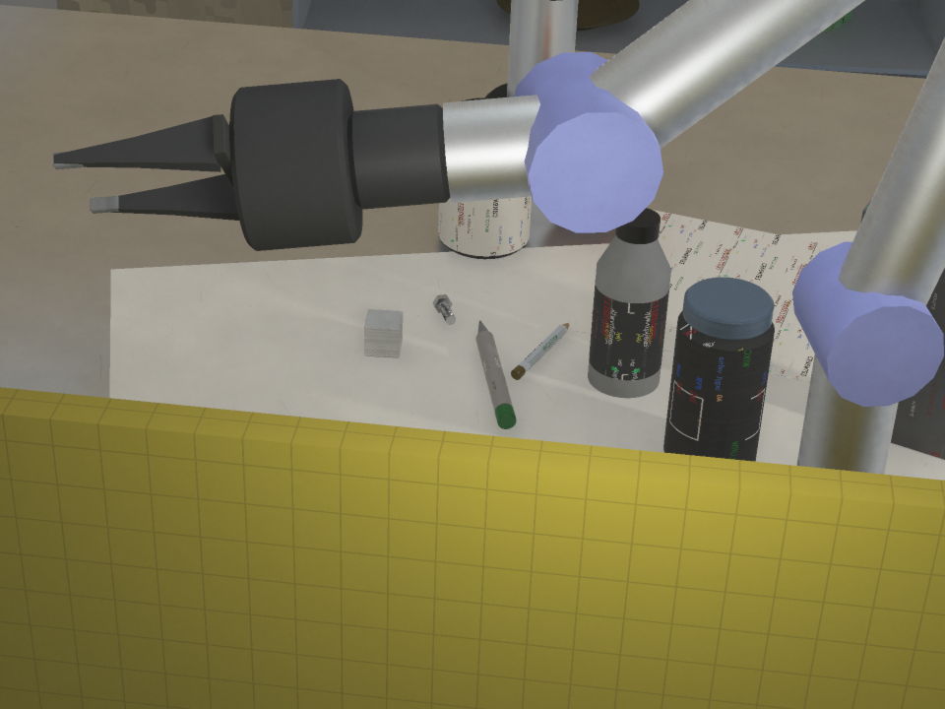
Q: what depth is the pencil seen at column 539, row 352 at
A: About 1.30m
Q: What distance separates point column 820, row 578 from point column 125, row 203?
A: About 0.43m
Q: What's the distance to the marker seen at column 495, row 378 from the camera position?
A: About 1.26m
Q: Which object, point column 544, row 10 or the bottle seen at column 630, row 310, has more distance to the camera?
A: Point column 544, row 10
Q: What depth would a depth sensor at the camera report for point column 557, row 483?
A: About 0.75m
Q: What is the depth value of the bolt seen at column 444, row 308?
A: About 1.34m
